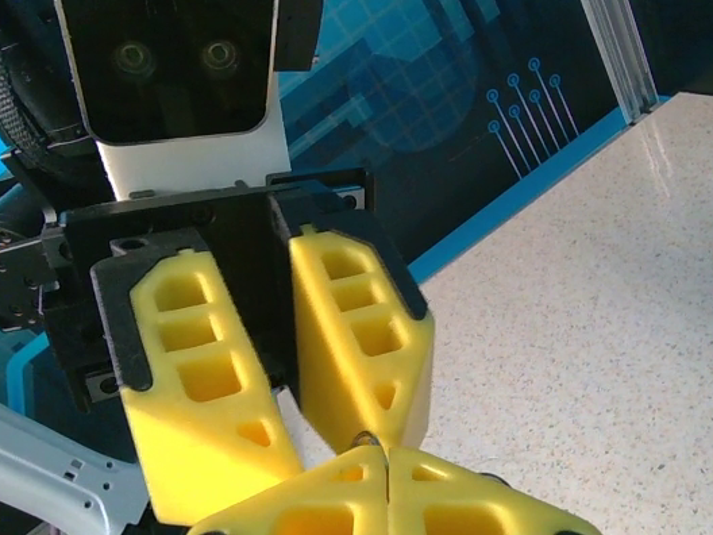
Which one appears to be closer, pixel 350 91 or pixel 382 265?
pixel 382 265

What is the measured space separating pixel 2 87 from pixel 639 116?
0.79m

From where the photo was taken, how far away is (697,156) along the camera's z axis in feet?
1.96

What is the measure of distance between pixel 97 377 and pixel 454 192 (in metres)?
0.68

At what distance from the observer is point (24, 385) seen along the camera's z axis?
2.368 ft

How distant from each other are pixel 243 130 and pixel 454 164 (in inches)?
25.79

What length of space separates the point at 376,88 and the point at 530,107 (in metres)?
0.23

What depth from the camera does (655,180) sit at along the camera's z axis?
1.997ft

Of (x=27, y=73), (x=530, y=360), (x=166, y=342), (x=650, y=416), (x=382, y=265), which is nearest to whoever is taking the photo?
(x=166, y=342)

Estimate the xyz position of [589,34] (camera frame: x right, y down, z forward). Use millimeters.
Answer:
(331, -330, 736)

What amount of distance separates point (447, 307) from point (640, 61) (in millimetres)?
460

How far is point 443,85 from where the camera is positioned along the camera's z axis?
2.354 ft

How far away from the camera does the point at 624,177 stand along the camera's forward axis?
646mm

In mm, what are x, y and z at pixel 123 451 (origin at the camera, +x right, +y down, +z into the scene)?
(-351, 278, 803)

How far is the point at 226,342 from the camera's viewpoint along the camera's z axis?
109 mm

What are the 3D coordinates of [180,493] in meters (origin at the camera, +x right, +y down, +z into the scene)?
(-0.034, 0.044, 0.102)

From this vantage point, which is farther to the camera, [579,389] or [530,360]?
[530,360]

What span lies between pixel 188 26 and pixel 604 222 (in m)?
0.59

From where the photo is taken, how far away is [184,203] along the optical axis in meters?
0.14

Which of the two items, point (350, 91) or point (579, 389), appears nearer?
point (579, 389)

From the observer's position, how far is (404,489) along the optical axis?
7.3 cm

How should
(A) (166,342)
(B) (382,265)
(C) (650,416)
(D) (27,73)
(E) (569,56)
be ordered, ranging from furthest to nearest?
(E) (569,56) → (C) (650,416) → (D) (27,73) → (B) (382,265) → (A) (166,342)

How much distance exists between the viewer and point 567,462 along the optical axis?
421 millimetres
